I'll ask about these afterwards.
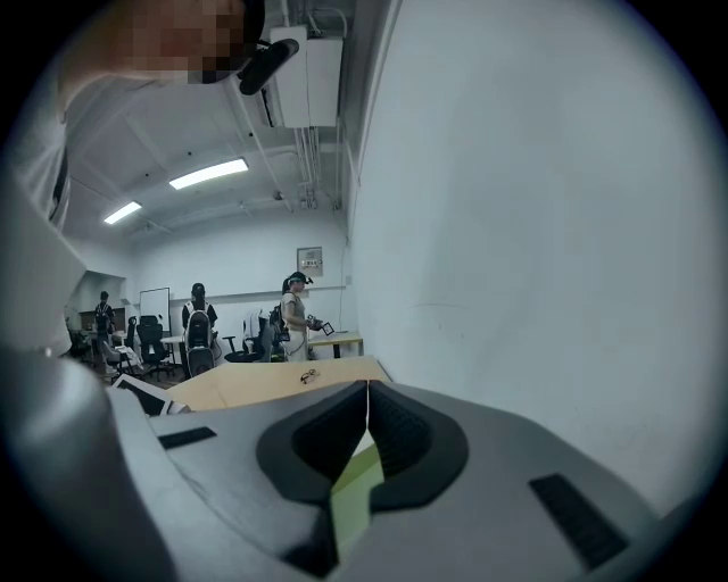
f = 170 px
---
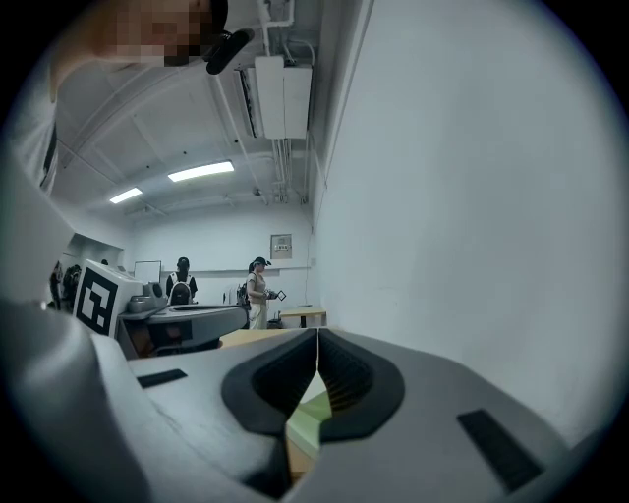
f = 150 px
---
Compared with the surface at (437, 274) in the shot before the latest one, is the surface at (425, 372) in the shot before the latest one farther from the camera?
Yes.

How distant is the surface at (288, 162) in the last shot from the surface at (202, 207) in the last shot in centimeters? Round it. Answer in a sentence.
In the real scene, the surface at (202, 207) in the last shot and the surface at (288, 162) in the last shot are separated by 267 centimeters, point to point.

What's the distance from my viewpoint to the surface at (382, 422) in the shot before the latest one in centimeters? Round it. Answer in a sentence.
By my estimate, the surface at (382, 422) in the shot before the latest one is 8 centimeters from the camera.

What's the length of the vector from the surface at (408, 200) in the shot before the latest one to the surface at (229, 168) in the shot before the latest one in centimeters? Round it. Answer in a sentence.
The straight-line distance between the surface at (408, 200) in the shot before the latest one and the surface at (229, 168) in the shot before the latest one is 253 centimeters.

